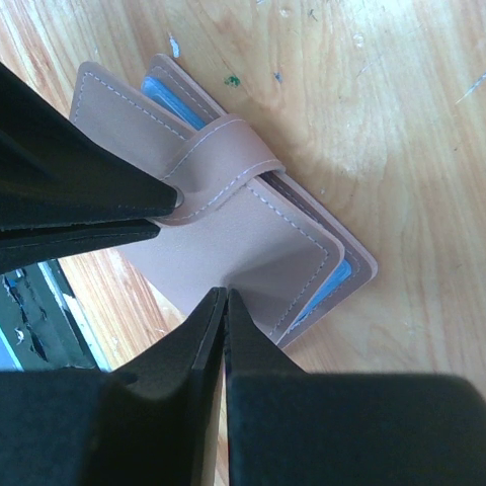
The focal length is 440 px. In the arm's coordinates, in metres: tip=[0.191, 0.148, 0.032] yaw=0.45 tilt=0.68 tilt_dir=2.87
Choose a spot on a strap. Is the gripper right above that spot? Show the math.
Strap: pixel (226, 162)
Where the gripper would land: (256, 271)
Gap right in the picture ≈ 0.003 m
Gap up in the picture ≈ 0.048 m
Picture right, in the arm's axes = (cos(yaw), sin(yaw)) = (cos(0.45), sin(0.45)) = (0.900, 0.435)
Picture up, in the arm's axes = (-sin(yaw), cos(yaw)) = (-0.435, 0.900)
Move = gap right · picture right + gap up · picture up = 0.003 · (0.900, 0.435) + 0.048 · (-0.435, 0.900) = (-0.018, 0.045) m
Target = tip + move = (0.191, 0.148) + (-0.018, 0.045) = (0.173, 0.193) m
Length of the move = √((-0.018)² + 0.045²) = 0.048 m
Lined up (within 0.02 m)? 0.048 ≥ 0.02, so no
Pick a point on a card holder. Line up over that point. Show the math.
Card holder: pixel (262, 243)
Where the gripper would land: (256, 271)
Gap right in the picture ≈ 0.015 m
Gap up in the picture ≈ 0.025 m
Picture right, in the arm's axes = (cos(yaw), sin(yaw)) = (cos(0.45), sin(0.45)) = (0.900, 0.435)
Picture up, in the arm's axes = (-sin(yaw), cos(yaw)) = (-0.435, 0.900)
Move = gap right · picture right + gap up · picture up = 0.015 · (0.900, 0.435) + 0.025 · (-0.435, 0.900) = (0.003, 0.029) m
Target = tip + move = (0.191, 0.148) + (0.003, 0.029) = (0.194, 0.177) m
Length of the move = √(0.003² + 0.029²) = 0.029 m
Lined up to begin with (within 0.02 m)? 0.029 ≥ 0.02, so no
